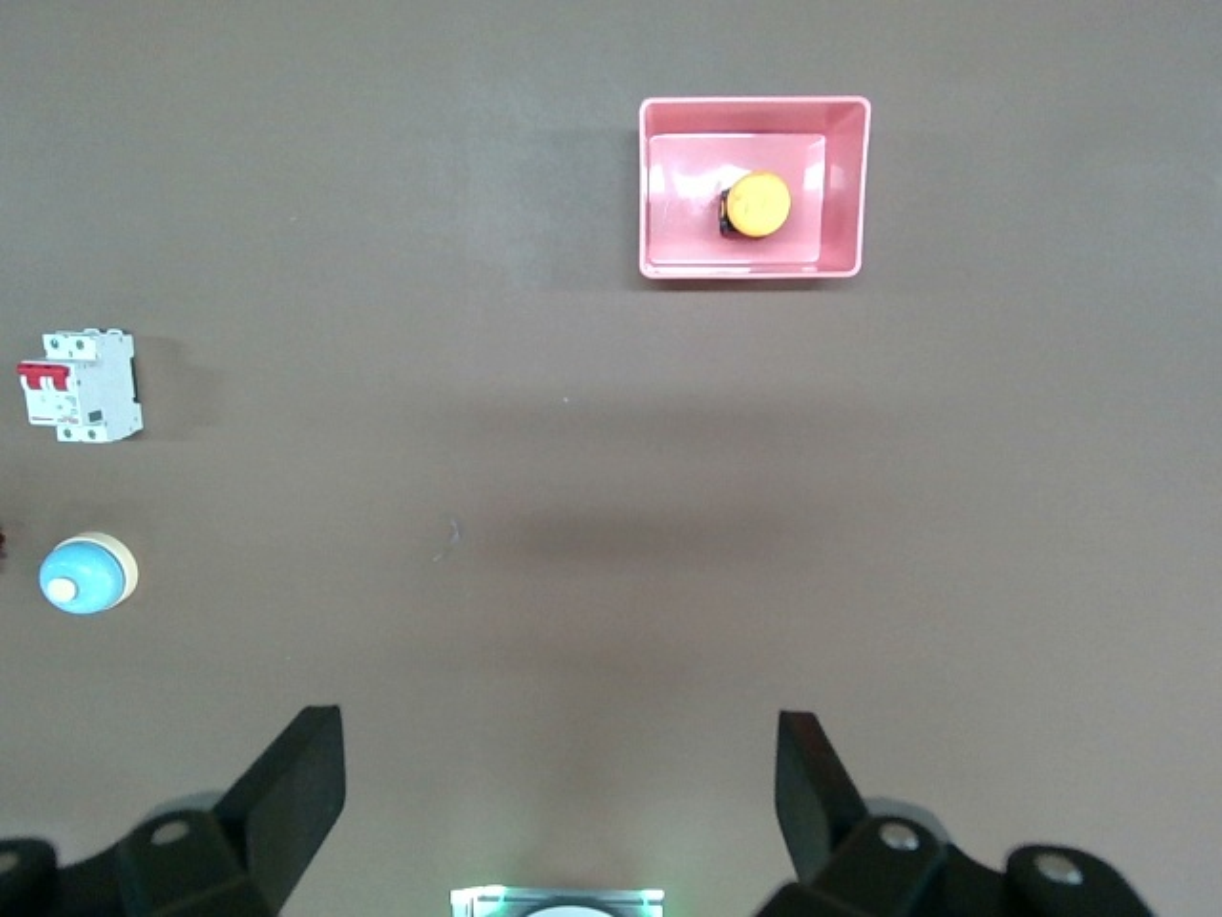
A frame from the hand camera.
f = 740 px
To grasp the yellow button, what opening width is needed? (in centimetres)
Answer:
3.9 centimetres
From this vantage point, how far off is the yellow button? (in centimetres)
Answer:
45.6 centimetres
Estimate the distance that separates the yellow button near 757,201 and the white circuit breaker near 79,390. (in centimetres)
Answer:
47.3 centimetres
